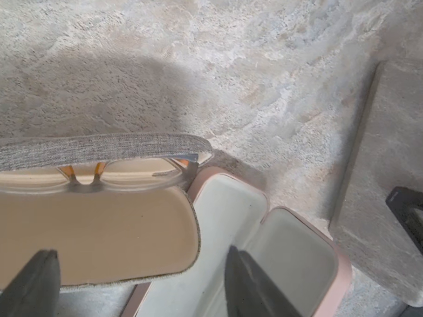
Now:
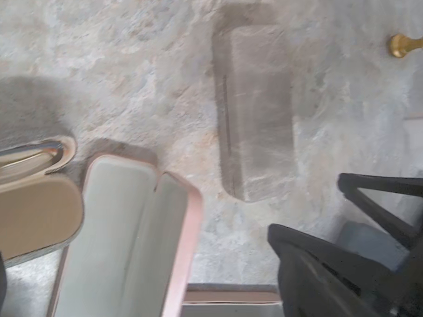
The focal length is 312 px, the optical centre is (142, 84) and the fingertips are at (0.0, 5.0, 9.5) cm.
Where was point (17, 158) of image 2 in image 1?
[142, 159]
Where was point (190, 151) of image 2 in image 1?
[301, 183]
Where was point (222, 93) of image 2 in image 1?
[355, 128]
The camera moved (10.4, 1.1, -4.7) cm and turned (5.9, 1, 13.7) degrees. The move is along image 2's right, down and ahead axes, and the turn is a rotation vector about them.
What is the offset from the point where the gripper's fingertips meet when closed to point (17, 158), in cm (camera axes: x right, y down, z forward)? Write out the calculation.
In image 1: (142, 159)
Lens distortion: small
With the camera's turn undone = (142, 159) rotated by (-5.9, -1, -13.7) degrees = (159, 192)
Disparity in x = 159 - 17 = 142 px
Pixels from centre = 159 - 142 = 17 px
Depth = (focal length × move right - pixels from centre × move ahead) / disparity = (312 × 10.4 - 17 × (-4.7)) / 142 = (3244.8 - (-79.9)) / 142 = 3324.7 / 142 = 23.4 cm
Right of the camera ≈ -9.4 cm
Down from the camera ≈ 5.1 cm
Offset = (right, down, depth) - fingertips = (-9.4, 5.1, 23.4) - (0.0, 5.0, 9.5) = (-9.4, 0.1, 13.9) cm
Between the fingers? no
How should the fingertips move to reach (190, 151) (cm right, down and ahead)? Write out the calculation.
In image 1: (301, 183)
Lens distortion: small
With the camera's turn undone = (301, 183) rotated by (-5.9, -1, -13.7) degrees = (322, 177)
Disparity in x = 322 - 190 = 132 px
Pixels from centre = 322 - 142 = 180 px
Depth = (focal length × move right - pixels from centre × move ahead) / disparity = (312 × 10.4 - 180 × (-4.7)) / 132 = (3244.8 - (-846)) / 132 = 4090.8 / 132 = 31.0 cm
Right of the camera ≈ 4.8 cm
Down from the camera ≈ 6.2 cm
Offset = (right, down, depth) - fingertips = (4.8, 6.2, 31.0) - (0.0, 5.0, 9.5) = (4.8, 1.2, 21.5) cm
Between the fingers? no
